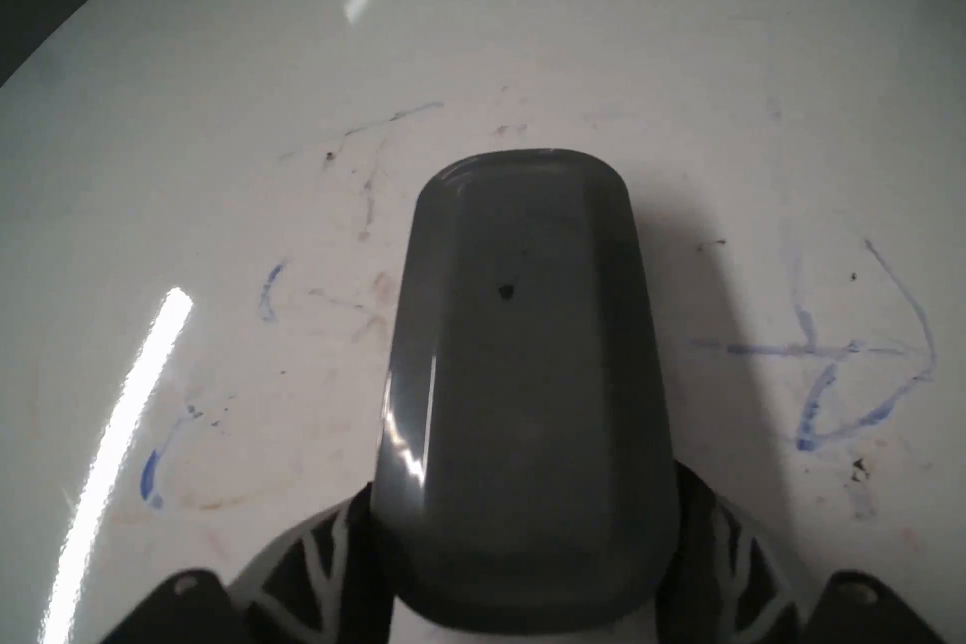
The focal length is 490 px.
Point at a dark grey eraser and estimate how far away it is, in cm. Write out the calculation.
Position in the image: (524, 392)
Edges: (382, 408), (662, 378)
Apparent size = sqrt((662 - 382)^2 + (408 - 378)^2) = 282 px
True size: about 6.0 cm
Depth = focal length * true size / apparent size = 490 * 6.0 / 282 = 10.4 cm
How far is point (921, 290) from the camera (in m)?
0.130
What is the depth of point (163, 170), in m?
0.201
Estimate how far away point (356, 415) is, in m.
0.133
